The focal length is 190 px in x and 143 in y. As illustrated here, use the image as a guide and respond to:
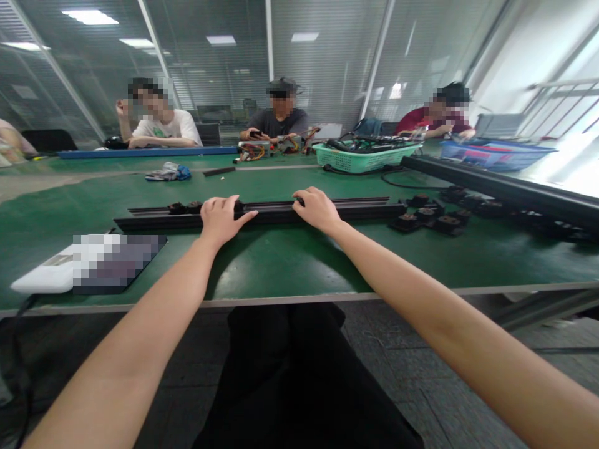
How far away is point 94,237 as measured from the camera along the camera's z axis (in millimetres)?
387

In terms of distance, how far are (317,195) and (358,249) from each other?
0.489ft

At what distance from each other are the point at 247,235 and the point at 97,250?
0.858ft

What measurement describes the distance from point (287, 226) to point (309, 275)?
0.521ft

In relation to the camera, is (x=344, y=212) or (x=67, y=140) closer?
(x=344, y=212)

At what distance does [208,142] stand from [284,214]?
6.362 feet

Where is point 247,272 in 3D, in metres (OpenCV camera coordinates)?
(-0.084, 0.103, 0.299)

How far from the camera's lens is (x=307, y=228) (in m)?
0.42

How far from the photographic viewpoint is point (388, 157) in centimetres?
90.1

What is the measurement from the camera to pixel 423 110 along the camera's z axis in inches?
67.72

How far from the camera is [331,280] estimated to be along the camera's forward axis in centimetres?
29.2

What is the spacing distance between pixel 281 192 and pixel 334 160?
0.33 metres

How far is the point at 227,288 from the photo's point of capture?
27.3 centimetres

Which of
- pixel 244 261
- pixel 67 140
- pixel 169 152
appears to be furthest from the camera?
pixel 67 140

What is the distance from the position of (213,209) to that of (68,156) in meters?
1.54

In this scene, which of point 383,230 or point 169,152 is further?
point 169,152

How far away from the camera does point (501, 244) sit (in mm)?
401

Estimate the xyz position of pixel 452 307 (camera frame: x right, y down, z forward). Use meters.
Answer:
(0.158, 0.115, 0.216)

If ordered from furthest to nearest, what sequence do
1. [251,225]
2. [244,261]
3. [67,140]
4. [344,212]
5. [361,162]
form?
1. [67,140]
2. [361,162]
3. [344,212]
4. [251,225]
5. [244,261]

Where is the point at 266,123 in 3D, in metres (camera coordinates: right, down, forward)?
(-0.289, -1.141, 1.688)

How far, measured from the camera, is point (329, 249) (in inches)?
14.03

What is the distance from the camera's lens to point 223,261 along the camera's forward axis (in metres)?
0.32

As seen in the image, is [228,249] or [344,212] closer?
[228,249]
